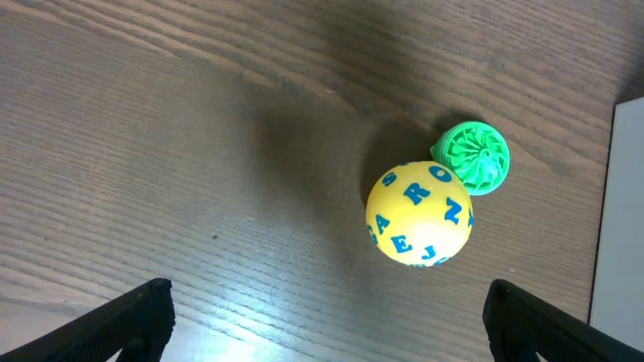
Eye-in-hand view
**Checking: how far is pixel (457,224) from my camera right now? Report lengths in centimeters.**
18.1 cm, roughly.

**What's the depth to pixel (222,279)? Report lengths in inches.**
Pixel (222,279) sits about 9.0 in away.

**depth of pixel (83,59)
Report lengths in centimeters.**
Somewhere near 23.1 cm.

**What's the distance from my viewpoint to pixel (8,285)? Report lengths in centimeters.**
21.7 cm, roughly.

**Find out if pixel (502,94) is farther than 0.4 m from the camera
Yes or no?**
No

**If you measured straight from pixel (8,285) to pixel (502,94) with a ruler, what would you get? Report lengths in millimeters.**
Just about 380 mm.

